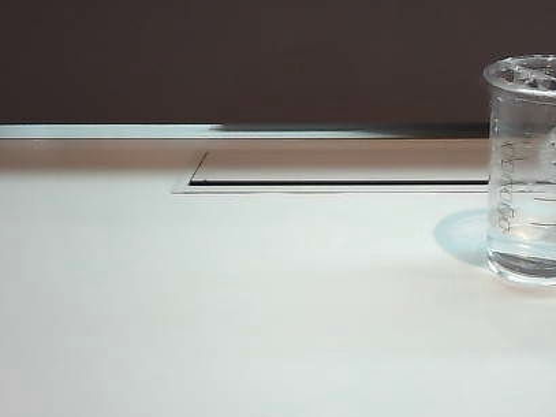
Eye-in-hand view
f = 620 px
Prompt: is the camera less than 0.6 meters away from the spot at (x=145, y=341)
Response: Yes.

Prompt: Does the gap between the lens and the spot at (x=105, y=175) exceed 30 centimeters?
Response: Yes.

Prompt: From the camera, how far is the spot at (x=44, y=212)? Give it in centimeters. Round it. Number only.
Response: 60

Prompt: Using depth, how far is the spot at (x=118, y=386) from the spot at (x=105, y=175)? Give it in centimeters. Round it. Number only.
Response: 34

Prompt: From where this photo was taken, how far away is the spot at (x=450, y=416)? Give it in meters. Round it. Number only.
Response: 0.33

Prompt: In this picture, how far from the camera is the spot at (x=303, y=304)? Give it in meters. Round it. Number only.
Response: 0.43

